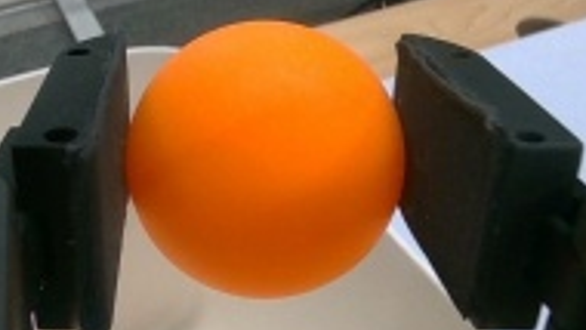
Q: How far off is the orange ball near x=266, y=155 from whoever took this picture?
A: About 3.9 inches from the camera.
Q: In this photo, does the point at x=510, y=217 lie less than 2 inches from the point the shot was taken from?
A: Nope
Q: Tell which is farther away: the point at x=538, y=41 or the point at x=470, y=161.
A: The more distant is the point at x=538, y=41.
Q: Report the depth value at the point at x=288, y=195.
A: Its depth is about 3.9 inches.
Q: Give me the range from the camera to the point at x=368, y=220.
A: The depth is 4.2 inches.
